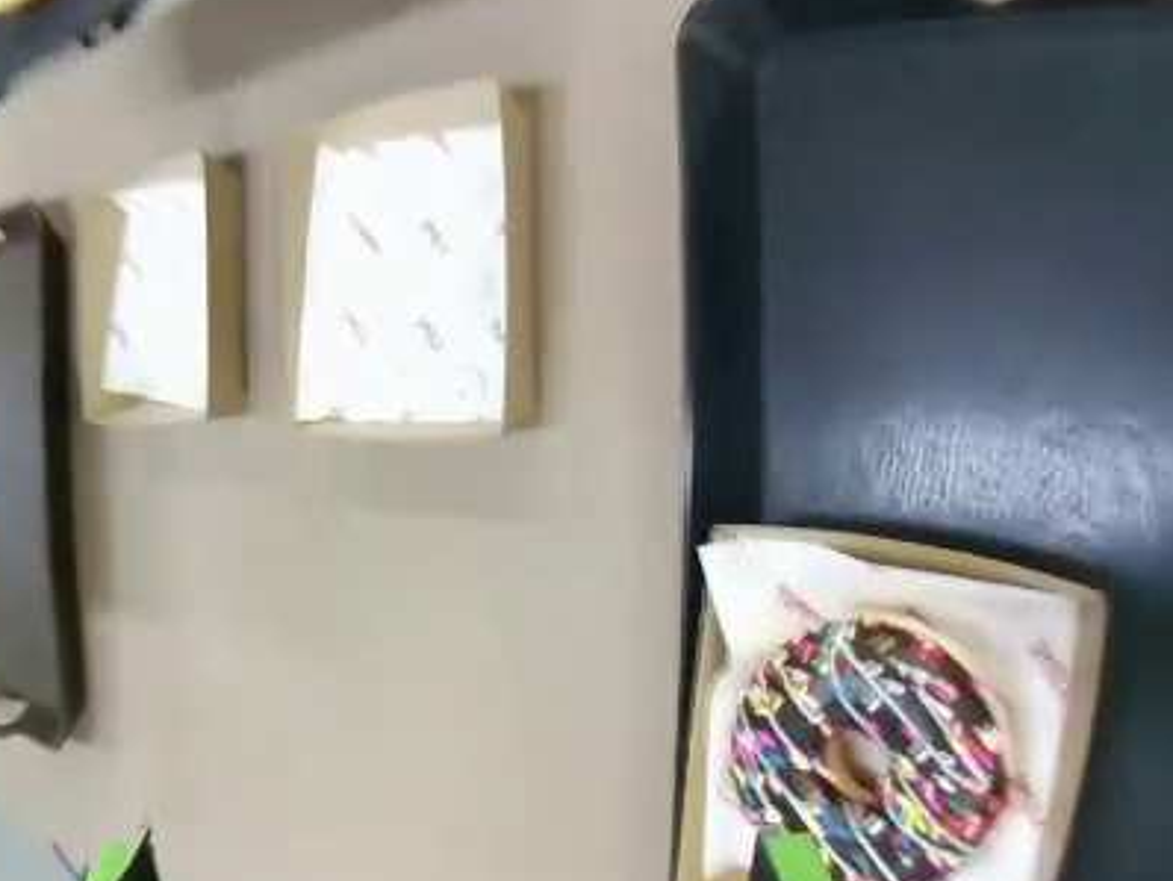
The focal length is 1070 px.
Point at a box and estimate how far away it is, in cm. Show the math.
Pixel: (414, 254)
Endpoints: (411, 95), (411, 437)
Size in pixels = 437 - 95 = 342 px
Real size ≈ 15.1 cm
Distance = focal length · real size / size in pixels = 1070 · 15.1 / 342 = 47.2 cm
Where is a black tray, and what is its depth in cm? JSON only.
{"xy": [1030, 260], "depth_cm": 28.8}
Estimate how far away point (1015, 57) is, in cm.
28.0
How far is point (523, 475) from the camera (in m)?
0.44
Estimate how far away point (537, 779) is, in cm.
45.2
